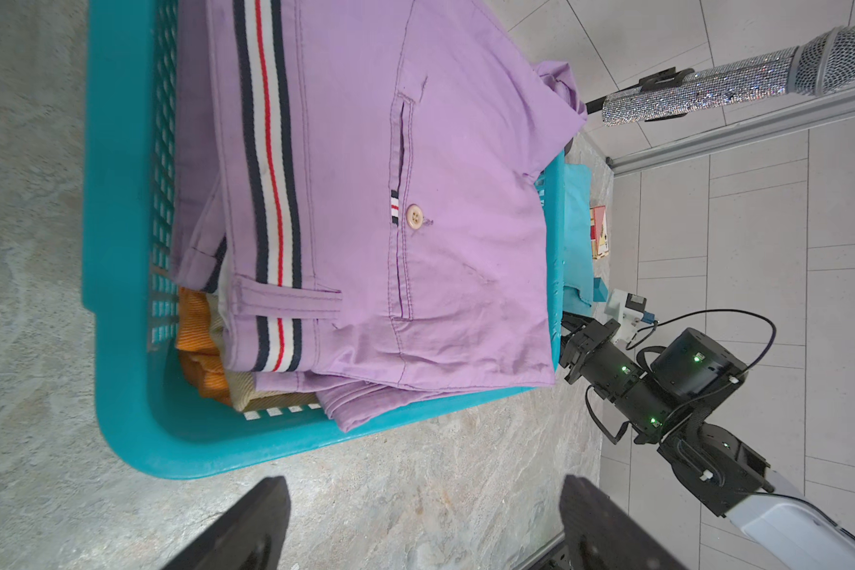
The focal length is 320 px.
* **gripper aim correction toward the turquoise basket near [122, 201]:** left 4.4 inches; up 2.5 inches
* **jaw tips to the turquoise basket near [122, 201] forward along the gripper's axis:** 2.2 inches
